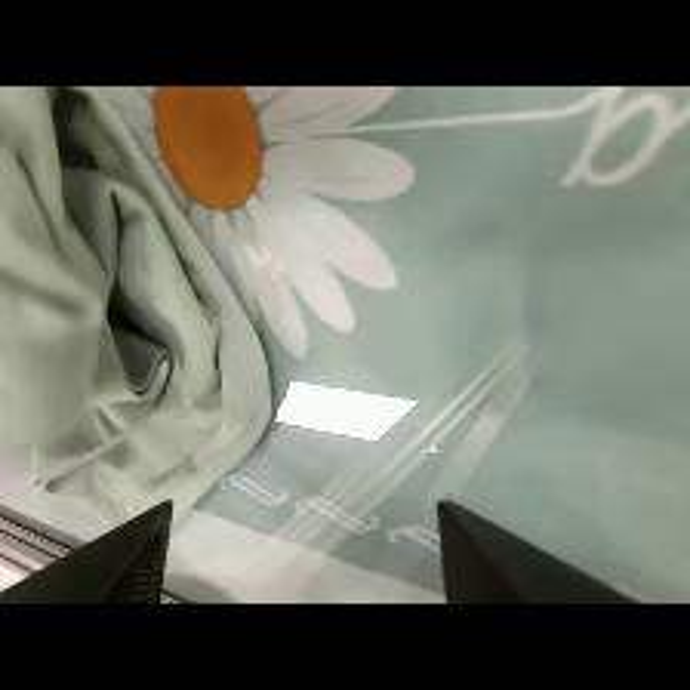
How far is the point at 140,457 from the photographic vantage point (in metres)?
0.28

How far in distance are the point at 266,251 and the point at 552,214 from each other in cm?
8.1

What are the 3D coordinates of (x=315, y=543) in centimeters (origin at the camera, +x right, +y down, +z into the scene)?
(0.6, 5.7, 25.1)

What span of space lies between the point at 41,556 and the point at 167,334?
0.856 ft

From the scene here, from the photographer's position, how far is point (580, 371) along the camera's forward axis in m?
0.15

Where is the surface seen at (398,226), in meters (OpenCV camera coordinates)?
(0.023, -0.037, 0.166)

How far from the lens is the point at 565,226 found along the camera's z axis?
5.59 inches

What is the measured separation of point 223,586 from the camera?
1.022 ft

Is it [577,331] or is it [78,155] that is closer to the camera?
[577,331]

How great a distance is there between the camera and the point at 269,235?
19.3 centimetres

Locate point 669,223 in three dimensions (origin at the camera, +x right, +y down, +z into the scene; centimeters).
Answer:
(6.8, -2.9, 13.0)

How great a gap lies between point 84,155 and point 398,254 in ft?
0.37

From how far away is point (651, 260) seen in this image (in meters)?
0.14

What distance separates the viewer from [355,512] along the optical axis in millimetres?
228

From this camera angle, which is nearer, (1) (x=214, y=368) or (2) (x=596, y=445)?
(2) (x=596, y=445)

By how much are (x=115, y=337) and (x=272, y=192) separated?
0.09 metres

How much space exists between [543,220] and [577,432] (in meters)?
0.05

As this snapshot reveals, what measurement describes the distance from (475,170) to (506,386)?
5.1 cm

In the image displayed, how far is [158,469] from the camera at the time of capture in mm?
284

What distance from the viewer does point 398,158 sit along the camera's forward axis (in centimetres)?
15.8
